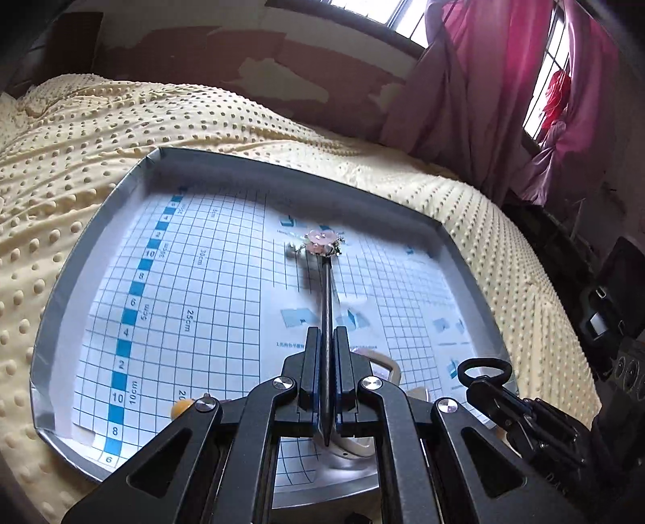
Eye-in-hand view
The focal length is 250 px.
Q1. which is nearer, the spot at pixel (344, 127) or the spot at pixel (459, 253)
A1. spot at pixel (459, 253)

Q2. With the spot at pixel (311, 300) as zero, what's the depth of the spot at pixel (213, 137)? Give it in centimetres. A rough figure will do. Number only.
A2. 11

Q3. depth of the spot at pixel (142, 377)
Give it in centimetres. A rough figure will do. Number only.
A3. 10

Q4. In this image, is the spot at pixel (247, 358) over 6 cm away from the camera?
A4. yes

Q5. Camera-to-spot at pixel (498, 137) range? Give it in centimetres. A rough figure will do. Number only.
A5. 71

